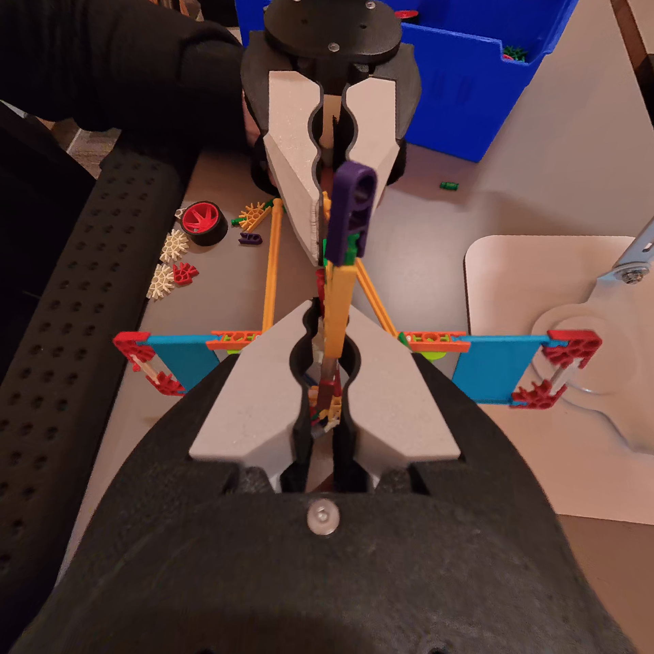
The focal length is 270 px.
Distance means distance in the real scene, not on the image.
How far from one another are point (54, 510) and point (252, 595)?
27.7 centimetres

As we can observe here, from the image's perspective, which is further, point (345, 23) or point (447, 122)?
point (447, 122)

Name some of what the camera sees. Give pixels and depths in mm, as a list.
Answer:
- black perforated mat [71,282]: 266 mm
- purple connector [350,212]: 67 mm
- orange strip [339,311]: 89 mm
- blue bin [460,88]: 236 mm
- red wheel [203,221]: 292 mm

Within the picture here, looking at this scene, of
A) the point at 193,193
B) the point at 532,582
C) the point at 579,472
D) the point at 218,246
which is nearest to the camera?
the point at 532,582

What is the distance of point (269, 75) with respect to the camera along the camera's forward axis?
0.136 m

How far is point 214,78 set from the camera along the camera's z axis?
9.86 inches

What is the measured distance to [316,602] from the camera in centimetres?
4.0

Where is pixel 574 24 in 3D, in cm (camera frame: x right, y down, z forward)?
(31.4, -38.3, 34.7)

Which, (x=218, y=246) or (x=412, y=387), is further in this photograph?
(x=218, y=246)

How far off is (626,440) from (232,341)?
0.917ft

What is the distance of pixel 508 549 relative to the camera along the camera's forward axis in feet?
0.150

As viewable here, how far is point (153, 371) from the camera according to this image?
190 mm

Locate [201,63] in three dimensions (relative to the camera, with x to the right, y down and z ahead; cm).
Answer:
(-11.3, -23.8, 24.8)

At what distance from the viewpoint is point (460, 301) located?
0.248 meters

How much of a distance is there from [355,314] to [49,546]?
29.0 centimetres

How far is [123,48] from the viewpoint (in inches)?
9.81

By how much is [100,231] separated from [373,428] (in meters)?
0.348
